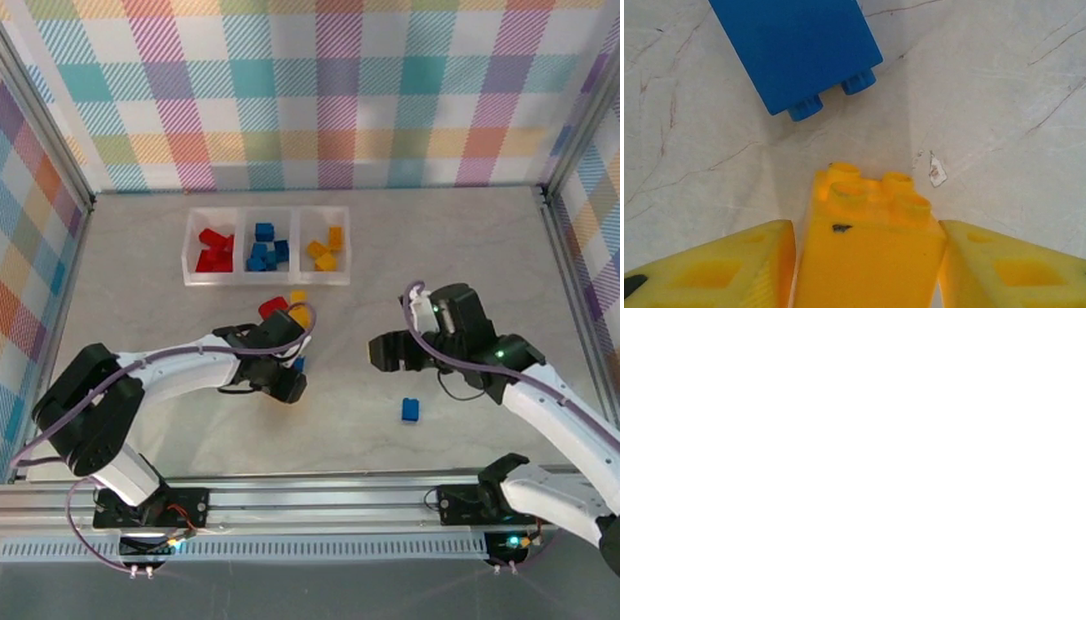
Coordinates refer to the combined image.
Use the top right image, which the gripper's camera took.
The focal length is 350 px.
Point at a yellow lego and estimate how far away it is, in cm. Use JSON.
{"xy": [870, 244], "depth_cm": 7.7}
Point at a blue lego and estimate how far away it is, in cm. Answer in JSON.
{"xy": [789, 13], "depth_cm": 8.2}
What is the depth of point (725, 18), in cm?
8.2
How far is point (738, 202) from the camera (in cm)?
10.4
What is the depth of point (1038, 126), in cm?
11.2
